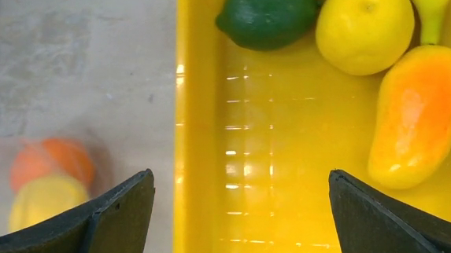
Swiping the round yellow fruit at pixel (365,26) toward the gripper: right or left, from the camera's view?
left
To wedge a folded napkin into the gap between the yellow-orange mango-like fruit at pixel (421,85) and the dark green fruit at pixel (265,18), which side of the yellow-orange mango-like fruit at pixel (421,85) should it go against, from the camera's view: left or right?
left
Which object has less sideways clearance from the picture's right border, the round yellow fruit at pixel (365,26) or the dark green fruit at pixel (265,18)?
the round yellow fruit
